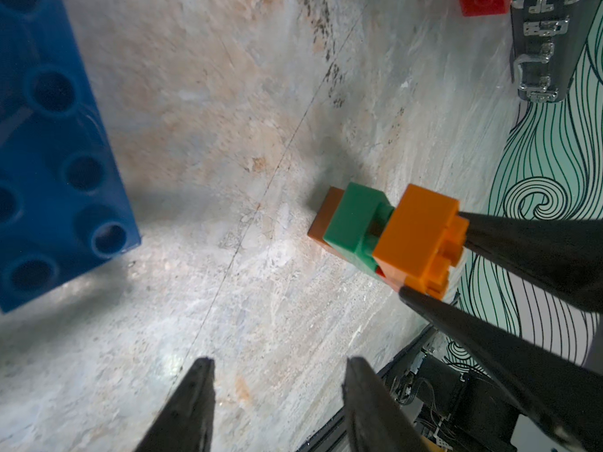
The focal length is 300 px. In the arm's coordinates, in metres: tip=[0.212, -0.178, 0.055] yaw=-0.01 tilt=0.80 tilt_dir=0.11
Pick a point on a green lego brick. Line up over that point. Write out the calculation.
Green lego brick: pixel (361, 217)
Going straight down, the gripper lands at: (196, 294)
Error right in the picture ≈ 0.072 m
Error up in the picture ≈ 0.021 m
Picture right, in the arm's axes = (cos(yaw), sin(yaw)) = (cos(-0.01), sin(-0.01)) = (1.000, -0.010)
Picture up, in the arm's axes = (-sin(yaw), cos(yaw)) = (0.010, 1.000)
Move = error right × picture right + error up × picture up = 0.072 × (1.000, -0.010) + 0.021 × (0.010, 1.000) = (0.072, 0.020) m
Target = tip + move = (0.212, -0.178) + (0.072, 0.020) = (0.284, -0.158) m
Length of the move = √(0.072² + 0.020²) = 0.075 m
Lined up already (within 0.02 m)? 0.075 ≥ 0.02, so no
